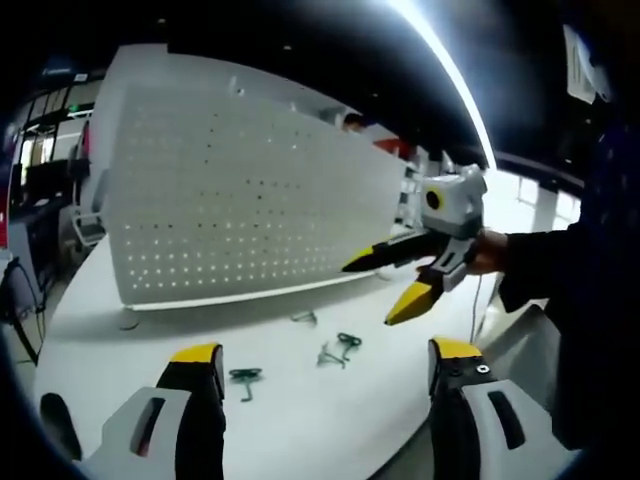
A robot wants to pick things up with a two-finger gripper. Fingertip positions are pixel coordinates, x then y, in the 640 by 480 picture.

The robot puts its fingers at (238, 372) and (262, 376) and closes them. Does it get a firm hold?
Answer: No

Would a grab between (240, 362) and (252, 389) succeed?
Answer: Yes

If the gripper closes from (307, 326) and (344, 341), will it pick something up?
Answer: No

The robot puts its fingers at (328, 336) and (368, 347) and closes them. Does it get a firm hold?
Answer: Yes

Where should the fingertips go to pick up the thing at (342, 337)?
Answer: [[330, 337], [366, 347]]

